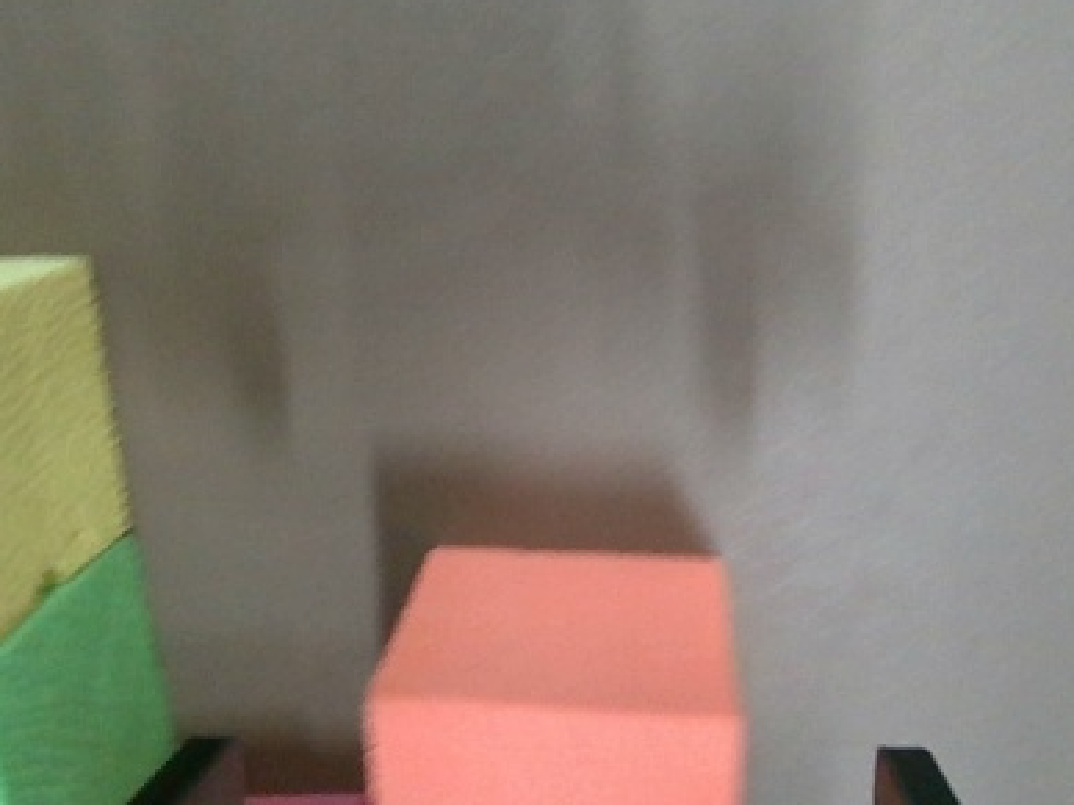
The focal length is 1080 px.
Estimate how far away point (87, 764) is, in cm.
20.5
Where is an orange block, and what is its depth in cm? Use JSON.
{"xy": [554, 709], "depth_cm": 16.4}
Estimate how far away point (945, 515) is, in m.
0.225
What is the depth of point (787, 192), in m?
0.206
